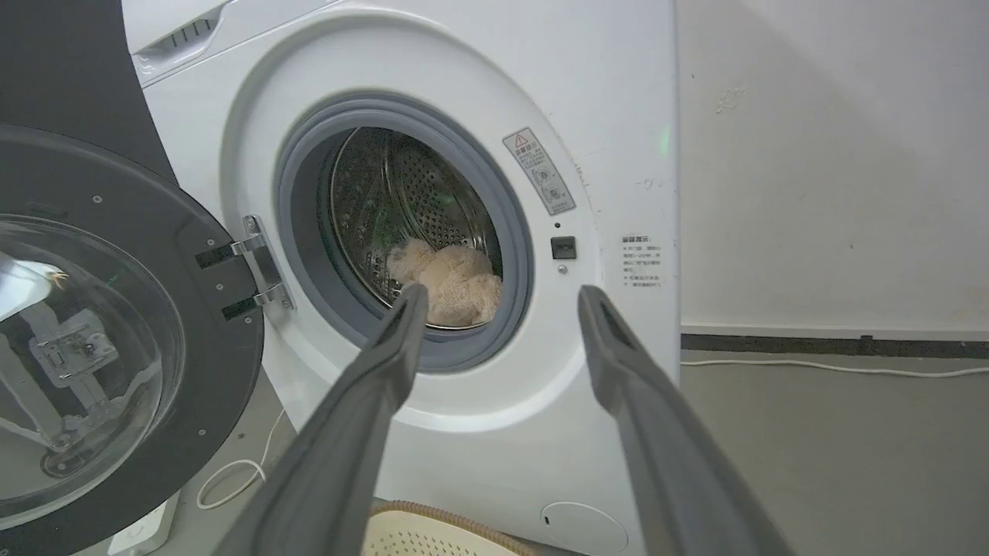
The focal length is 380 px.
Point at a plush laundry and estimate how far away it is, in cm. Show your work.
Location: (453, 283)
Edge pixels: (438, 325), (447, 245)
Size in pixels = √((447 - 438)² + (325 - 245)²) = 81 px
Real size ≈ 12.0 cm
Distance = focal length × real size / size in pixels = 380 × 12.0 / 81 = 56.3 cm
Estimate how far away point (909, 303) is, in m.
0.690
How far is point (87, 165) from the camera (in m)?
0.372
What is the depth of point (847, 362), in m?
0.748
